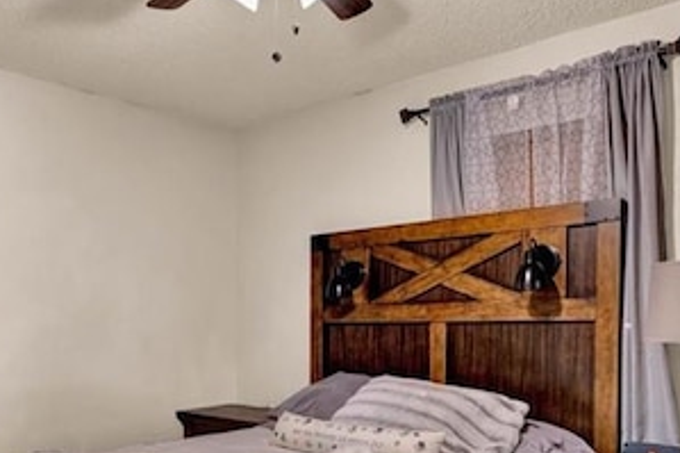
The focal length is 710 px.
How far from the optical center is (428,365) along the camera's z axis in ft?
11.0

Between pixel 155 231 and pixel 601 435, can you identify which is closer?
pixel 601 435

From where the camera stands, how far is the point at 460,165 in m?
3.52

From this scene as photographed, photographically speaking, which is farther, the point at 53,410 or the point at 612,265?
the point at 53,410

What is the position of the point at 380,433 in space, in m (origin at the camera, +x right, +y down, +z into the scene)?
(0.16, 0.81, 2.69)

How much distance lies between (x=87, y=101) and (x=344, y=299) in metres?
1.80

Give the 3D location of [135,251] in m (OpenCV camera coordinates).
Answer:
(-1.20, 0.16, 4.09)

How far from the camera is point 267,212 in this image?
4527 mm

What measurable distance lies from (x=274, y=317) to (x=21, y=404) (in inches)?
61.6

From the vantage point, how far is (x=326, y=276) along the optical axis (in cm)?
391

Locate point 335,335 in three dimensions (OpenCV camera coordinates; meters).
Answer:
(-0.03, 0.60, 3.82)

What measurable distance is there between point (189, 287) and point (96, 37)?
1.67 metres

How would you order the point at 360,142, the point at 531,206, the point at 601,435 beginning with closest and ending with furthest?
1. the point at 601,435
2. the point at 531,206
3. the point at 360,142

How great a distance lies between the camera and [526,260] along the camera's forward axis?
306 centimetres

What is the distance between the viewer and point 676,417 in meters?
2.80

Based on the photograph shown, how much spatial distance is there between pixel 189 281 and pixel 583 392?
2.47 meters

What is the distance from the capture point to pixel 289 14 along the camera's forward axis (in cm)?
310

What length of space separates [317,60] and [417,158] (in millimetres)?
717

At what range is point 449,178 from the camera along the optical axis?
3543 millimetres

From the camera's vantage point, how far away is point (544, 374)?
3.00 meters

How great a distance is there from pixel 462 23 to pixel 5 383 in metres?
2.76

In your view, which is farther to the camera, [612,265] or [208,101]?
[208,101]

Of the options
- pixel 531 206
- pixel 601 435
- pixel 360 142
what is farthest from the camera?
pixel 360 142
